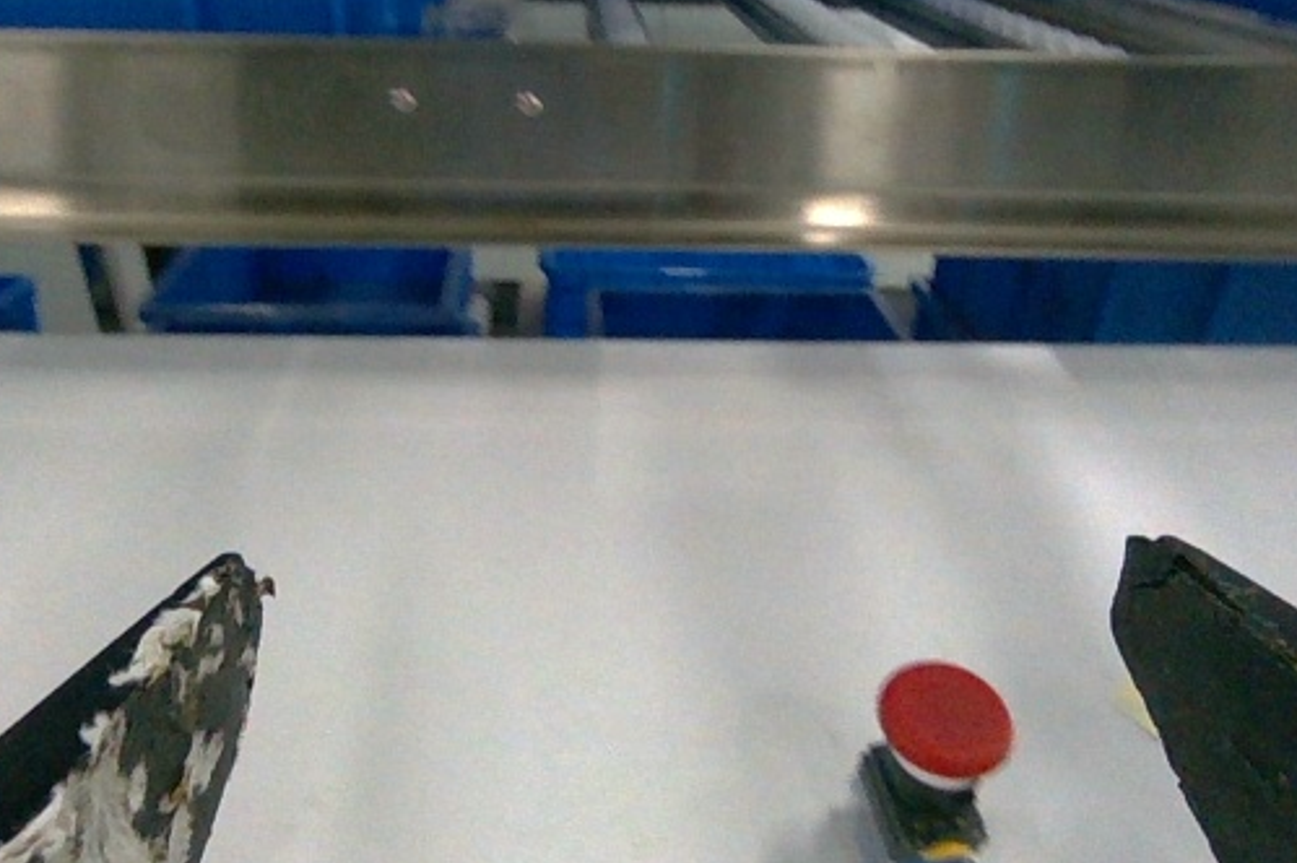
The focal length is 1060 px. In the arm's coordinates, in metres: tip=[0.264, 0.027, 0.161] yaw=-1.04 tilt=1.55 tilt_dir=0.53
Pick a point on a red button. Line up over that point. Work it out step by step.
Red button: at (937, 755)
Spot straight below the gripper: below the picture
Error right in the picture ≈ 0.086 m
Error up in the picture ≈ 0.114 m
Picture right, in the arm's axes = (cos(yaw), sin(yaw)) = (cos(-1.04), sin(-1.04)) = (0.506, -0.862)
Picture up, in the arm's axes = (-sin(yaw), cos(yaw)) = (0.862, 0.506)
Move = error right × picture right + error up × picture up = 0.086 × (0.506, -0.862) + 0.114 × (0.862, 0.506) = (0.142, -0.016) m
New position = tip + move = (0.264, 0.027) + (0.142, -0.016) = (0.406, 0.011) m
Length of the move = √(0.142² + (-0.016)²) = 0.143 m
Already lined up (within 0.02 m)? 0.143 ≥ 0.02, so no
